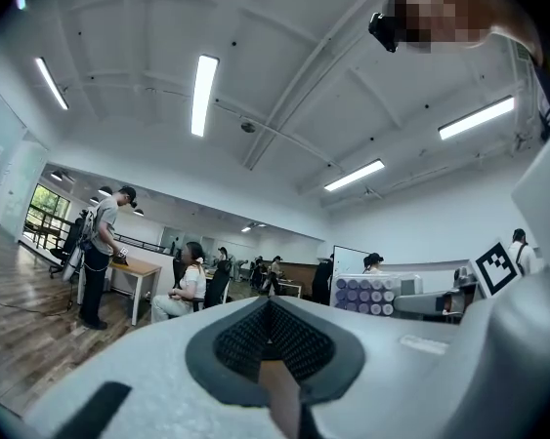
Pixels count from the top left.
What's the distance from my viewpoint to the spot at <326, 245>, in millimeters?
Approx. 4213 millimeters
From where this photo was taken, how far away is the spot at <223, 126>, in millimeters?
Approx. 2547 millimeters
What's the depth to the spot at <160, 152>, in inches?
Approx. 100.0 inches
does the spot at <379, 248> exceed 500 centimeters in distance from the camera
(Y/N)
N
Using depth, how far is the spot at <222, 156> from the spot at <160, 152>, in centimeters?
Approx. 140.1 centimeters
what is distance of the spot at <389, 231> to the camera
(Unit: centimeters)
Approx. 287.7 centimeters
